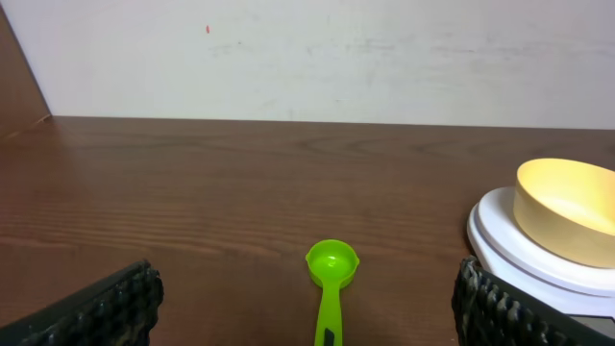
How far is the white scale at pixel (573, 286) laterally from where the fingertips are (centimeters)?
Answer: Right: 21.8 cm
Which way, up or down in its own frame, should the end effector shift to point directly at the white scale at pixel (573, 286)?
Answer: Down
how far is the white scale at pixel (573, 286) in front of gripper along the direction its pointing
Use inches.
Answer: Roughly 4.6 in
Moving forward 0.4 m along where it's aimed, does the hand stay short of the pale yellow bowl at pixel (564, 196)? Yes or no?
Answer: No
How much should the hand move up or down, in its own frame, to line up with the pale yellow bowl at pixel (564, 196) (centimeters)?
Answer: Down: 8.9 cm
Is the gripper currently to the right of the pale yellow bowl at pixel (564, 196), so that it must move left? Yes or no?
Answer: No
